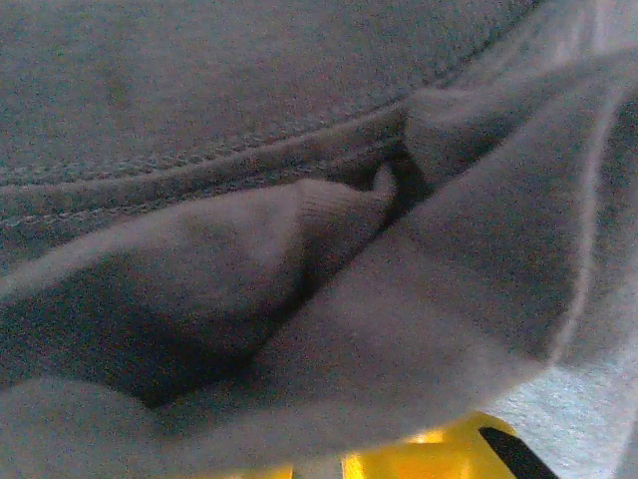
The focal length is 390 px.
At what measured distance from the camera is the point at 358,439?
6.2 centimetres

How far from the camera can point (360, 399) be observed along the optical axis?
72 mm

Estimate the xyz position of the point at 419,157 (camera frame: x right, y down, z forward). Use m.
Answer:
(0.029, -0.023, 0.106)

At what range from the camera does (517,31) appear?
112mm

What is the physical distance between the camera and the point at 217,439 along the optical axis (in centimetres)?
6.0

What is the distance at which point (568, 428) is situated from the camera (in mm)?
132

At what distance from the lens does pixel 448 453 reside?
5.8 centimetres

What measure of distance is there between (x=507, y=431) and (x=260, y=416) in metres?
0.04

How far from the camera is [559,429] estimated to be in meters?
0.13

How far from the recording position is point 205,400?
0.07 m

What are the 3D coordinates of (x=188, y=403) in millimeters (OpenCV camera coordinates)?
(-23, 30, 73)

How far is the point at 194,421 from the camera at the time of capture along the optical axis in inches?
2.61

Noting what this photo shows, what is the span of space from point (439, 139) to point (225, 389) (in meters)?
0.08

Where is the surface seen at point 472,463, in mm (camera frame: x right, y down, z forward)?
(23, 32, 56)
